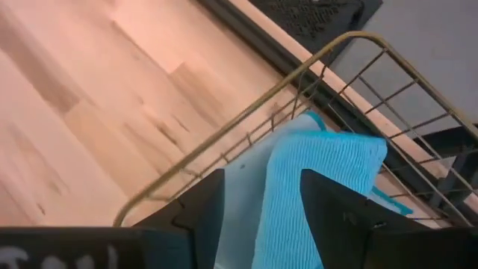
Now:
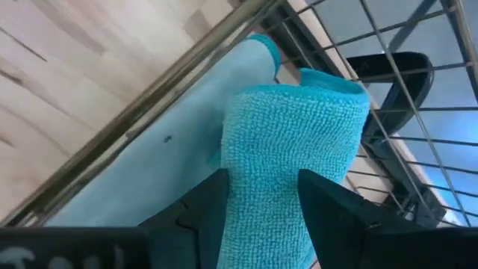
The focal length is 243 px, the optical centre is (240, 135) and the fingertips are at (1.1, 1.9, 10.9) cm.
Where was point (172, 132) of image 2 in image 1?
[244, 162]
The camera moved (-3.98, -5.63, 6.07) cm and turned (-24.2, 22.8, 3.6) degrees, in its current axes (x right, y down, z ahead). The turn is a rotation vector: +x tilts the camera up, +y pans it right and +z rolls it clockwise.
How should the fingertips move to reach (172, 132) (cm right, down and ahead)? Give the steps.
In image 1: (244, 162)
Lens distortion: small
Without the rotation = (244, 162) rotated by (24.2, -22.8, -3.6) degrees = (137, 56)
Disparity in y = 56 - 132 = -76 px
Pixels from centre = 56 - 135 = -79 px
Depth = (focal length × move down - pixels from centre × move ahead) / disparity = (243 × (-5.63) - (-79) × 6.07) / (-76) = (-1368.09 - (-479.53)) / (-76) = -888.56 / (-76) = 11.7 cm
Right of the camera = (x - centre x) × depth / focal length = (172 - 240) × 11.7 / 243 = -3.3 cm
Down from the camera = (y - centre y) × depth / focal length = (132 - 135) × 11.7 / 243 = -0.1 cm
Offset = (right, down, depth) - fingertips = (-3.3, -0.1, 11.7) - (1.1, 1.9, 10.9) = (-4.4, -2.0, 0.8) cm
Would closing now pinch that exact spot? maybe
